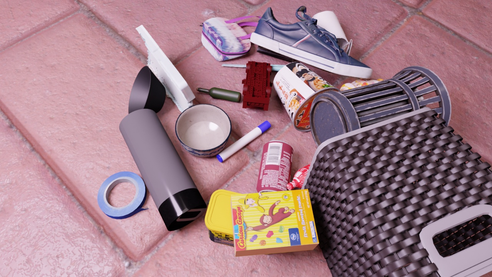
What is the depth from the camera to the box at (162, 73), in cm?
77.8
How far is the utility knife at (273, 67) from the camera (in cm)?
88.3
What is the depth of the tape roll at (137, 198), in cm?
69.4
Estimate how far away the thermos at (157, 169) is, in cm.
69.2
